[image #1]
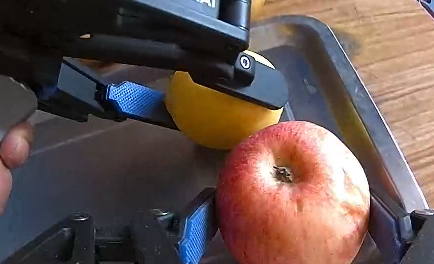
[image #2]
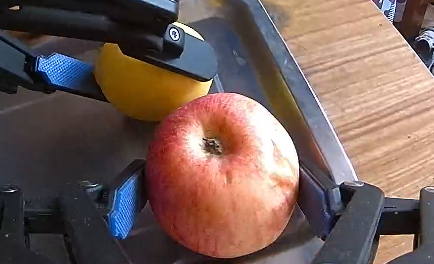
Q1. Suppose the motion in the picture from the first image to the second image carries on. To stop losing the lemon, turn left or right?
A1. Left

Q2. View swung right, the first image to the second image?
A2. Yes

